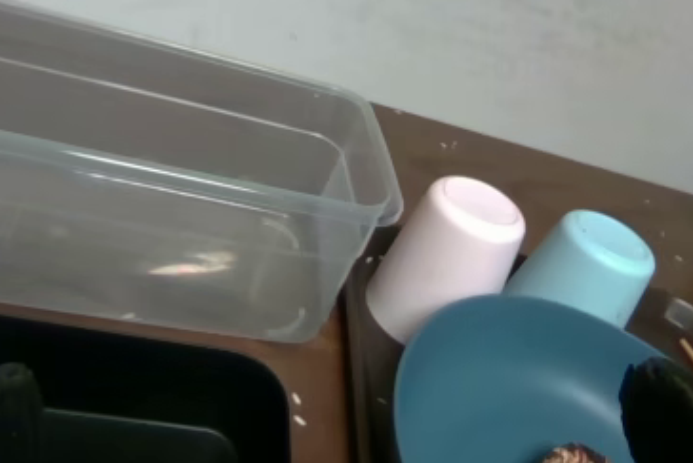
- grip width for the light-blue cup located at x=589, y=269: 2.4 in
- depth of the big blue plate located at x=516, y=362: 13.5 in
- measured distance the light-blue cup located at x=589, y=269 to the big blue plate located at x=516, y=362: 2.6 in
